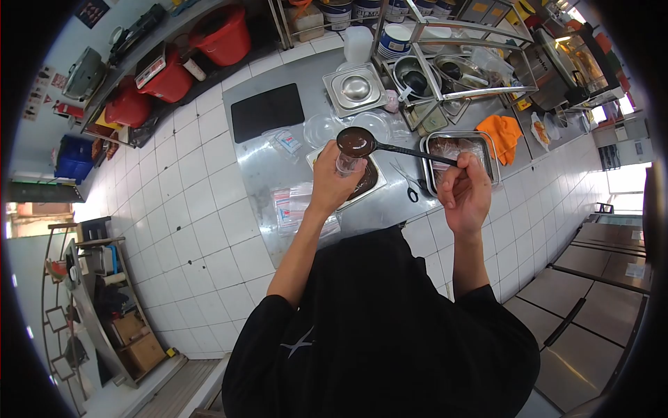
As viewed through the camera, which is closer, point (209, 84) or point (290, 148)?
point (290, 148)

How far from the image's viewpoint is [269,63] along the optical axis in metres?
1.53

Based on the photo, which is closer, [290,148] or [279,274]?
[279,274]

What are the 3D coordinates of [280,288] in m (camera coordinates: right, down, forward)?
(-0.109, 0.152, 0.412)

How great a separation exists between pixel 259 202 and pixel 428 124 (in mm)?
593

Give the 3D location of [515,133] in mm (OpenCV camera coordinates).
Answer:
(781, -346, 610)

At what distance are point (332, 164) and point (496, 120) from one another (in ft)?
2.53

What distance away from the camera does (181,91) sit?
132.6cm

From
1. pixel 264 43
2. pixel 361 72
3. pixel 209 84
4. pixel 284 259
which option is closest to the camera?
pixel 284 259

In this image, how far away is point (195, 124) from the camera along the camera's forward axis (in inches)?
60.52

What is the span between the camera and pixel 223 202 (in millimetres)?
1541

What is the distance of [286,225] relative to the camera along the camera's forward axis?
638 millimetres

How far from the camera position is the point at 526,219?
59.83 inches

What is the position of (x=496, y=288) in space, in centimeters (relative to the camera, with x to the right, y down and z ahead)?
(157.0, 71.4, 151.7)

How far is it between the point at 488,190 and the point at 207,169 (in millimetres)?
1863

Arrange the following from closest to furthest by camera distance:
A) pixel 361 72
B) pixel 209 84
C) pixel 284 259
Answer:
1. pixel 284 259
2. pixel 361 72
3. pixel 209 84

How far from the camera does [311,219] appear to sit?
0.39 m

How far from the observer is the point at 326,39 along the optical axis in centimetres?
150.1

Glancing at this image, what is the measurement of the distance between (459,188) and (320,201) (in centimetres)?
23.0

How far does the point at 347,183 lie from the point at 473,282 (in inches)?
12.55

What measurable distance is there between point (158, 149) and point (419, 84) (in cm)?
230.5

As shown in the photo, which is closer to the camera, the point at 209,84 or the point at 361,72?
the point at 361,72

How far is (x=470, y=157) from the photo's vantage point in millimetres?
238
